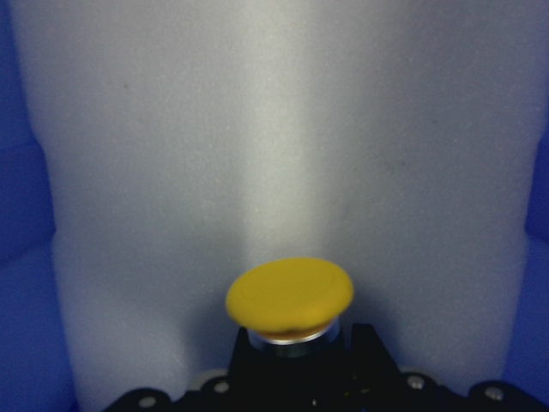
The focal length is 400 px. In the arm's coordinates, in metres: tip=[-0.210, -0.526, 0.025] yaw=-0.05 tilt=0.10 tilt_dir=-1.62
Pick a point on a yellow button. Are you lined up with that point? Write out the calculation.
Yellow button: at (292, 295)
Where the gripper would land: (305, 349)
Error right in the image ≈ -0.006 m
Error up in the image ≈ 0.036 m
Image right, in the arm's axes = (cos(yaw), sin(yaw)) = (cos(-0.05), sin(-0.05)) = (0.999, -0.050)
Image up, in the arm's axes = (-sin(yaw), cos(yaw)) = (0.050, 0.999)
Move = error right × image right + error up × image up = -0.006 × (0.999, -0.050) + 0.036 × (0.050, 0.999) = (-0.004, 0.036) m
New position = tip + move = (-0.210, -0.526) + (-0.004, 0.036) = (-0.214, -0.490) m
Distance to move = √((-0.004)² + 0.036²) = 0.036 m
Lined up (within 0.02 m)? 0.036 ≥ 0.02, so no
